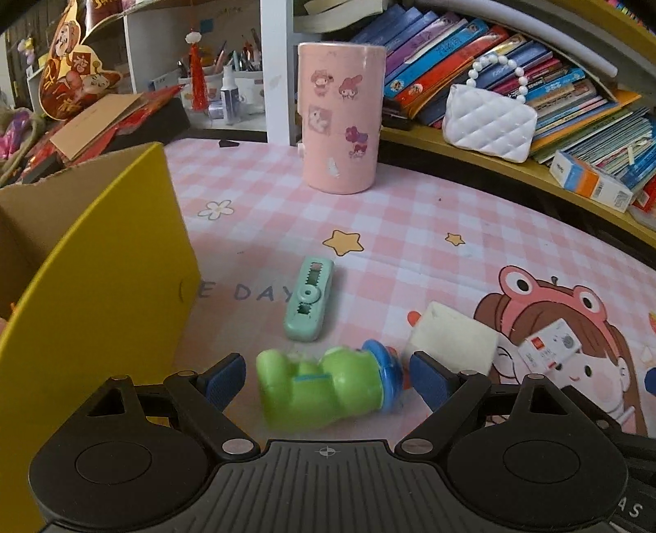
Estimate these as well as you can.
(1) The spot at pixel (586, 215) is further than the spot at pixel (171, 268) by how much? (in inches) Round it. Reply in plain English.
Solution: Around 6 inches, I think.
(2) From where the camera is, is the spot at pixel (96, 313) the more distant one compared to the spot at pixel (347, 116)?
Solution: no
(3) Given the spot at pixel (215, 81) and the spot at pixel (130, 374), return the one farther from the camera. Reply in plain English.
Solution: The spot at pixel (215, 81) is the more distant one.
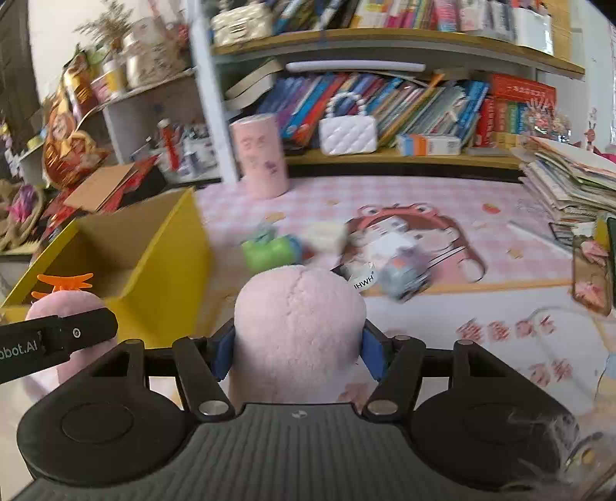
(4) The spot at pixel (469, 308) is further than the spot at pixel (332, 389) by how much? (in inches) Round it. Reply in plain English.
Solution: Around 7 inches, I think.
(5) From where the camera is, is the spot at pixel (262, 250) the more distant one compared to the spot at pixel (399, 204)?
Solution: no
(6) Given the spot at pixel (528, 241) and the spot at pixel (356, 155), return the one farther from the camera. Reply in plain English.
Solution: The spot at pixel (356, 155) is the more distant one.
